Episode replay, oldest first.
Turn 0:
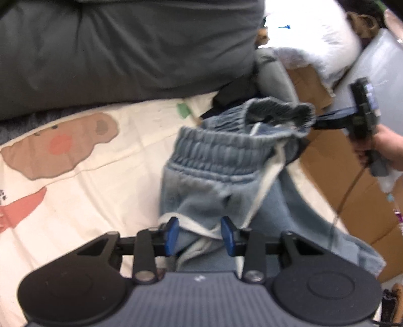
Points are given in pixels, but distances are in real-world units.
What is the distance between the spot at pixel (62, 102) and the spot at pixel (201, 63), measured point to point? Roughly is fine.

about 29 cm

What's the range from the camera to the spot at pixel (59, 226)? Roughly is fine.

about 15 cm

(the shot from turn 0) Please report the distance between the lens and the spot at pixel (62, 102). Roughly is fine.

about 23 cm

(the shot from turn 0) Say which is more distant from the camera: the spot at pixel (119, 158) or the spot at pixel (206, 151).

the spot at pixel (119, 158)

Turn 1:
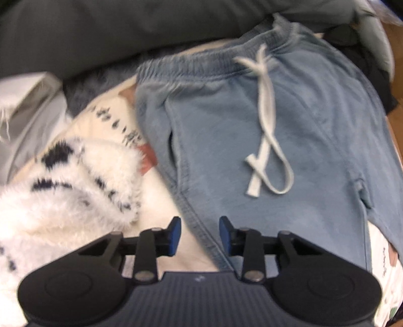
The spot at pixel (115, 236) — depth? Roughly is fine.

about 9 cm

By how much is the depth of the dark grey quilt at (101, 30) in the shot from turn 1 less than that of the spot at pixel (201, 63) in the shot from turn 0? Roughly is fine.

19 cm

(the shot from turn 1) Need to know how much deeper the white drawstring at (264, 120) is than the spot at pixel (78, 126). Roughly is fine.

about 4 cm

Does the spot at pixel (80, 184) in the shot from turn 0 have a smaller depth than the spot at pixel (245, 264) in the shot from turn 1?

no

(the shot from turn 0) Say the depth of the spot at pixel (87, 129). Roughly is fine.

about 25 cm

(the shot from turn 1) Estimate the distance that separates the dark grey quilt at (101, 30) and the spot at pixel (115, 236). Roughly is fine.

about 25 cm

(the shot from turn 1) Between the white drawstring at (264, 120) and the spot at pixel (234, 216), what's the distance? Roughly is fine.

about 14 cm

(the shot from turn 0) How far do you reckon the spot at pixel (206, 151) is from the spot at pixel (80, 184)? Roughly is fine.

about 16 cm

